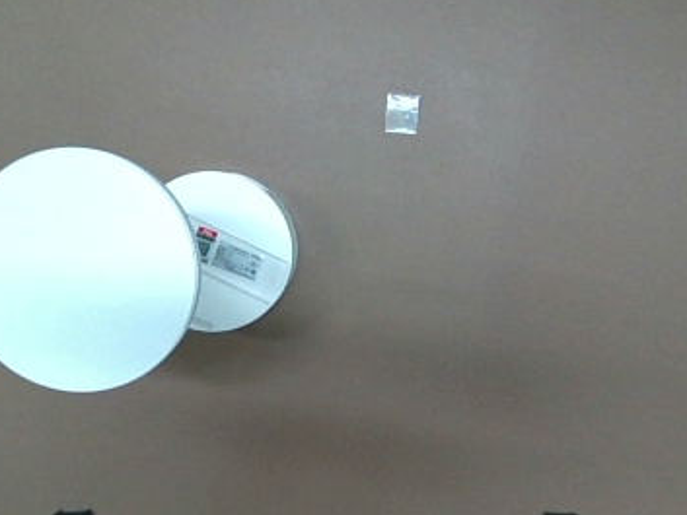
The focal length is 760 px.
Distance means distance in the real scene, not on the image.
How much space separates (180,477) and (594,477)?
1.074 feet

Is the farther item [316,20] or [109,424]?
[109,424]

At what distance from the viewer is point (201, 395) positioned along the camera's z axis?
595 mm

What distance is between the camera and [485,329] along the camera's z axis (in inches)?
22.92

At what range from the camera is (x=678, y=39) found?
555 millimetres

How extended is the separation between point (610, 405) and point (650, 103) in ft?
0.77

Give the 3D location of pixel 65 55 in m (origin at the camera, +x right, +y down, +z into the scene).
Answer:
(-0.210, -0.153, 0.572)

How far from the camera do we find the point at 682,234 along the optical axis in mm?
569

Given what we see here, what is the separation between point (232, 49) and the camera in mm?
567

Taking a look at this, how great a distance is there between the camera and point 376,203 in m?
0.58

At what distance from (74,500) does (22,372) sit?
28.1 centimetres

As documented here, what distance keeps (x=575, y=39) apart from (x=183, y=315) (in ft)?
1.22

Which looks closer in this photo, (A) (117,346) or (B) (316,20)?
(A) (117,346)

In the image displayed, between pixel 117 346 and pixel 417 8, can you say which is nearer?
pixel 117 346

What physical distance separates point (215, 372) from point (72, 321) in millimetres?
239

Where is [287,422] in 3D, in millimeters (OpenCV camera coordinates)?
(-44, 130, 595)

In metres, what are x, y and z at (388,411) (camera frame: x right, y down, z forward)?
(0.035, 0.120, 0.591)

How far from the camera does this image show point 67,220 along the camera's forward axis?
35.9cm

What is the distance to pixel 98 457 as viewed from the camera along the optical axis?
0.60 metres

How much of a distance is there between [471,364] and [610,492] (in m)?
0.15

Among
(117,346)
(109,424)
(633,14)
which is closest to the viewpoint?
(117,346)

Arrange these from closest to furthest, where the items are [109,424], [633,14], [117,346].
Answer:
[117,346] → [633,14] → [109,424]

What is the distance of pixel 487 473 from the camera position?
23.35 inches
